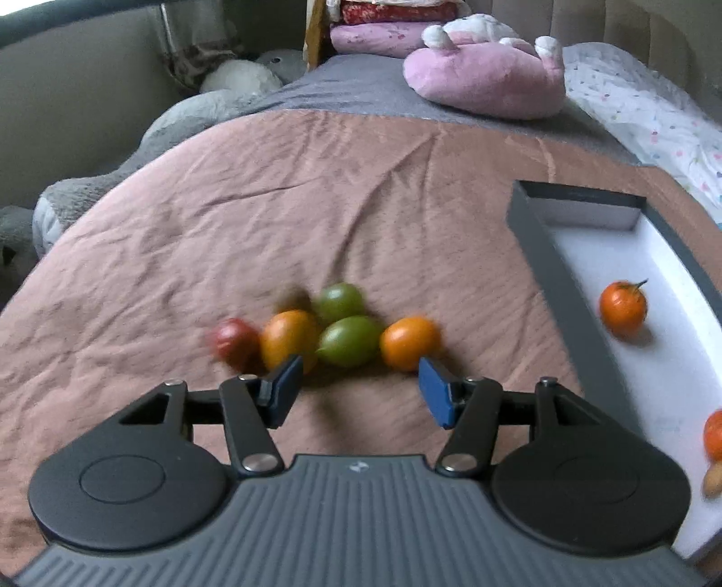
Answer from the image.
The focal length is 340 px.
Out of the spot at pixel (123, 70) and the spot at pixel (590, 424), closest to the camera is the spot at pixel (590, 424).
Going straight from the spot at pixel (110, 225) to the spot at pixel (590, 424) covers 387 millimetres.
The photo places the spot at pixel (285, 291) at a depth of 224 millimetres.
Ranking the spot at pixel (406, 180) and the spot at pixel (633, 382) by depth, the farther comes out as the spot at pixel (406, 180).
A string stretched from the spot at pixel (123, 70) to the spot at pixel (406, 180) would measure 1354 millimetres.
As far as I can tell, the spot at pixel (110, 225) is 270 millimetres from the camera.
